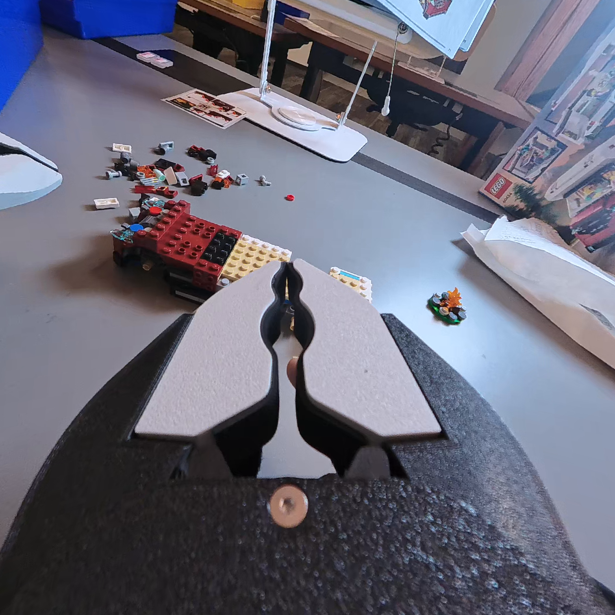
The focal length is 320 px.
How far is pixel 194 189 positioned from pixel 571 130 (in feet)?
1.65

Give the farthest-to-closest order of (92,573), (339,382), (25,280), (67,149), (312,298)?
1. (67,149)
2. (25,280)
3. (312,298)
4. (339,382)
5. (92,573)

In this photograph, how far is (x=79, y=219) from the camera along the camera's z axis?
219 millimetres

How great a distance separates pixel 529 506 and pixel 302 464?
126 millimetres

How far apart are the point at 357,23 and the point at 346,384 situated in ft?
1.50

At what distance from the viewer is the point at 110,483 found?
2.21 inches

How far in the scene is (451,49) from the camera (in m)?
0.36

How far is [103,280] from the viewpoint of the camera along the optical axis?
19.5 cm

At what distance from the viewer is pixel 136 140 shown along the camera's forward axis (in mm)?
310

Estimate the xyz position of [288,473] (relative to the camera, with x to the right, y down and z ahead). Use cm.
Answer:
(-1.0, 8.1, 16.3)

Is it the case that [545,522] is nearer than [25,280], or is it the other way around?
[545,522]

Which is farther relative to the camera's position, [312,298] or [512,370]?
[512,370]

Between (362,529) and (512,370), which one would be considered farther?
(512,370)

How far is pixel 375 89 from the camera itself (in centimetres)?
168.3

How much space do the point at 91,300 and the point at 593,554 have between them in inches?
12.37

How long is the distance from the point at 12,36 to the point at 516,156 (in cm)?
64.6

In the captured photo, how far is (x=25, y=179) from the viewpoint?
141mm

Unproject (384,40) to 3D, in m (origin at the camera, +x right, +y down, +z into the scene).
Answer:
(0.094, -0.330, 0.374)

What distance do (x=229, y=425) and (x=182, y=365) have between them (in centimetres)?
2.1

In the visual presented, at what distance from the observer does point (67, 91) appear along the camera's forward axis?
0.33m

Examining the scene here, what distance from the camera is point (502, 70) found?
3049 mm

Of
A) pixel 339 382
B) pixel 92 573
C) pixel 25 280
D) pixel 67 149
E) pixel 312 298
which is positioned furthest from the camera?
pixel 67 149

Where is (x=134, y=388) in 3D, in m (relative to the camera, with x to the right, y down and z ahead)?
(-0.040, 0.018, 0.072)
